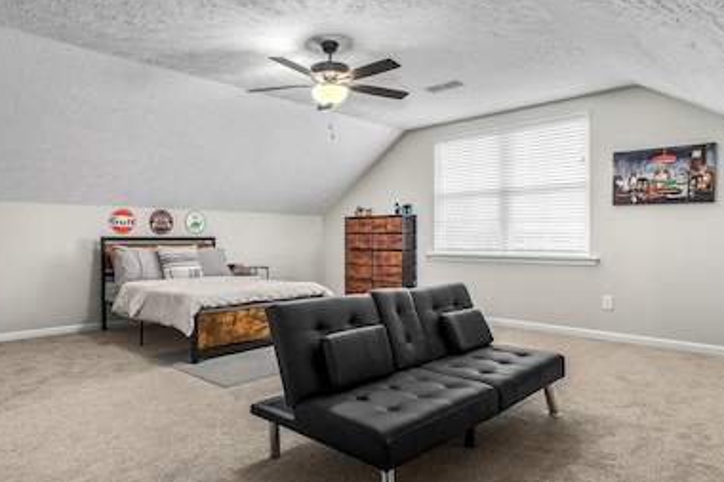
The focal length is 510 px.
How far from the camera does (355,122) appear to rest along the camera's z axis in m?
6.56

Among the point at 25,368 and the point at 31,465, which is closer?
the point at 31,465

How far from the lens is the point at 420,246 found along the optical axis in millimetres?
7186

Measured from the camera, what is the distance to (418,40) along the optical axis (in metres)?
4.03

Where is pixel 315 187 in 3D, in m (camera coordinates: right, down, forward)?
(-0.73, -0.81, 7.58)

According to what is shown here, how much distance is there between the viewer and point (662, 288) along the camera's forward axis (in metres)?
5.36

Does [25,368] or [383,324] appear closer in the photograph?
[383,324]

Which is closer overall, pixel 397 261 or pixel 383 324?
pixel 383 324

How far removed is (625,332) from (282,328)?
14.6ft

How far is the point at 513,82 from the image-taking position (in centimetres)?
517

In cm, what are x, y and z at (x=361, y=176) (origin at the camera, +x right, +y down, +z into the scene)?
(-5, -101, 785)

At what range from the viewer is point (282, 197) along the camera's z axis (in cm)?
744

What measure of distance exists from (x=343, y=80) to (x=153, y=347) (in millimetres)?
3193

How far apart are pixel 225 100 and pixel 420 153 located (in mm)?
2994

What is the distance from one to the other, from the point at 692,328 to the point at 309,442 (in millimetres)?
4189

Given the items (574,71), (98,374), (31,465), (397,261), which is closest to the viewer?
(31,465)

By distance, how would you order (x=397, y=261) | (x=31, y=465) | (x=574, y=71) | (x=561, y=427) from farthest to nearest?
(x=397, y=261) > (x=574, y=71) > (x=561, y=427) > (x=31, y=465)

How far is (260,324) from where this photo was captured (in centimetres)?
488

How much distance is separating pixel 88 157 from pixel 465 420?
183 inches

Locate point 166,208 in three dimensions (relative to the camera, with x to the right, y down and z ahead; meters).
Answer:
(-2.60, -0.43, 6.50)

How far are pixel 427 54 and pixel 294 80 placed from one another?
1.39 meters

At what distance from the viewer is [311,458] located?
256 cm

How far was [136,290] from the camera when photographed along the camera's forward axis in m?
5.09
